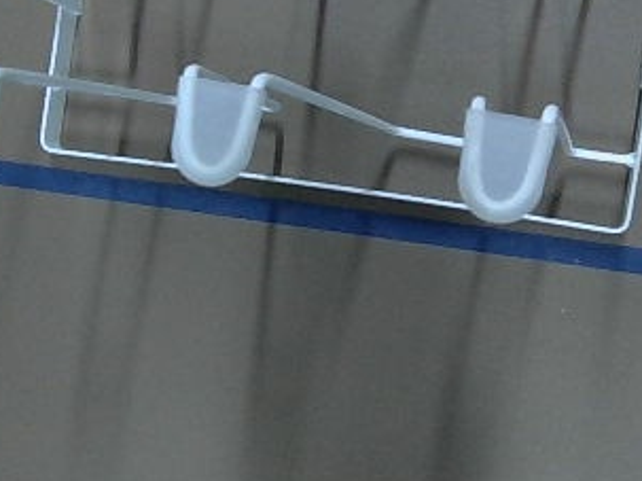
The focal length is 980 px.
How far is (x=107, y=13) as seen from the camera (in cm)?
39.7

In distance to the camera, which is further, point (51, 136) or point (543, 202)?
point (51, 136)

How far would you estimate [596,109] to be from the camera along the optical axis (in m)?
0.362

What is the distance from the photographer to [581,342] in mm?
365

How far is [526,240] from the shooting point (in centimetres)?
36.8

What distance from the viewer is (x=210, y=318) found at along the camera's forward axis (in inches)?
15.46

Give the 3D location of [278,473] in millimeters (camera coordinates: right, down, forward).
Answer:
(-16, 90, 389)

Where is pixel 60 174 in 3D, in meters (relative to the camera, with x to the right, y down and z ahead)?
(-0.104, -0.027, 0.403)

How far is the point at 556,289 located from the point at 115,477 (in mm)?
188

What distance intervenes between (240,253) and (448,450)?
0.111 m

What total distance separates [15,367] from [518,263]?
20.4cm

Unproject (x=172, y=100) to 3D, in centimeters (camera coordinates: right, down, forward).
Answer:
(-5.7, -5.4, 38.2)

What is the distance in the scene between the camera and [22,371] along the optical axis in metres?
0.408

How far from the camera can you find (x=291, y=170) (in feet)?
1.262

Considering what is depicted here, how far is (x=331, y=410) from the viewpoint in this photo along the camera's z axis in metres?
0.384

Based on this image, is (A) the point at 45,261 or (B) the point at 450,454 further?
(A) the point at 45,261

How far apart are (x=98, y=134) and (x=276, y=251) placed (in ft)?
0.281

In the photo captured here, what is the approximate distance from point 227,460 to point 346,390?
0.054 meters

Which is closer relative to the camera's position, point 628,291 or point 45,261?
point 628,291

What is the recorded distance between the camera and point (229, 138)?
228mm

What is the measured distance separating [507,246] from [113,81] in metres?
0.169
